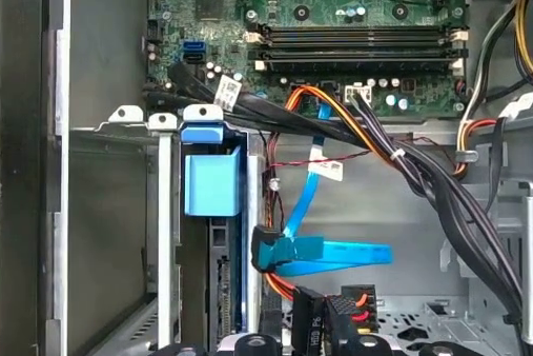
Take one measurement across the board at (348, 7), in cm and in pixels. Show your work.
Real span: about 24.5 cm
Endpoints: (148, 7), (466, 7)
Span in the image = 466 - 148 = 318 px
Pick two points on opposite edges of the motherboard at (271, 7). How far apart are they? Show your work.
Real span: about 24.4 cm
Endpoints: (149, 7), (466, 7)
Span in the image = 466 - 149 = 317 px
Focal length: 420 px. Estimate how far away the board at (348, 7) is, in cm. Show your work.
Distance from the camera = focal length * real span / span in the image = 420 * 24.5 / 318 = 32.4 cm
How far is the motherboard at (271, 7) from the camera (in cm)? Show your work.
Distance from the camera = focal length * real span / span in the image = 420 * 24.4 / 317 = 32.3 cm
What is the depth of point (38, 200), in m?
0.167
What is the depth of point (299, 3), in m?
0.322
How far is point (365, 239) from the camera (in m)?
0.333
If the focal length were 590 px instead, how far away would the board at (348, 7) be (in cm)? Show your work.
Distance from the camera = focal length * real span / span in the image = 590 * 24.5 / 318 = 45.5 cm
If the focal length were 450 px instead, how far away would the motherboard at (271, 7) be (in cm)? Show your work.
Distance from the camera = focal length * real span / span in the image = 450 * 24.4 / 317 = 34.6 cm
